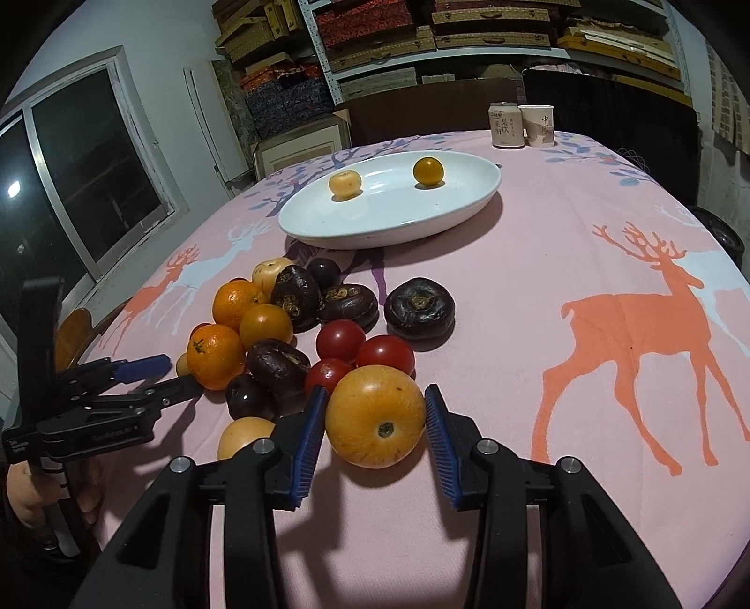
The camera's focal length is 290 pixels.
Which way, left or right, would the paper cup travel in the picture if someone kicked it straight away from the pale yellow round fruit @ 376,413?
right
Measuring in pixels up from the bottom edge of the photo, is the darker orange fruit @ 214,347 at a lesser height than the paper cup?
yes
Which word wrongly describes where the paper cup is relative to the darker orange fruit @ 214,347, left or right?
left
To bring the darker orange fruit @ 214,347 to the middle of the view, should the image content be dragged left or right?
right
